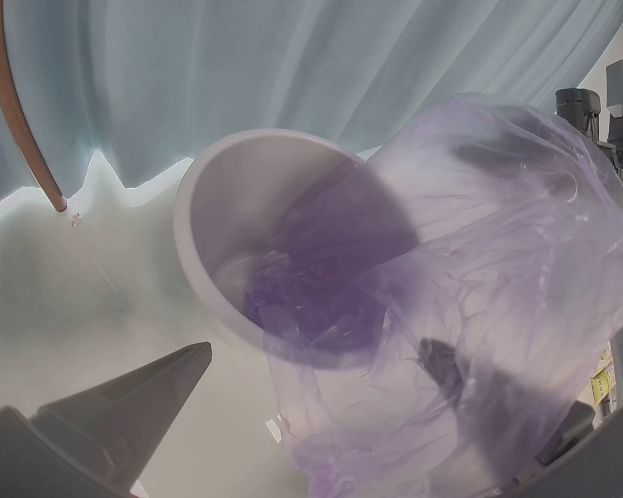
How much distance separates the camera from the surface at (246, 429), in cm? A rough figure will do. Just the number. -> 25
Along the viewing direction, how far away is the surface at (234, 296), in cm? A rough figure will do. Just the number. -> 35
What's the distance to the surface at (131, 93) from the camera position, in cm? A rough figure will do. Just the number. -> 20
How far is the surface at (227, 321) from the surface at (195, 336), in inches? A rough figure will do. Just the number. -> 9
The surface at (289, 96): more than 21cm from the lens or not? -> Yes.
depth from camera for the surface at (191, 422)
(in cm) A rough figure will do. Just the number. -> 22
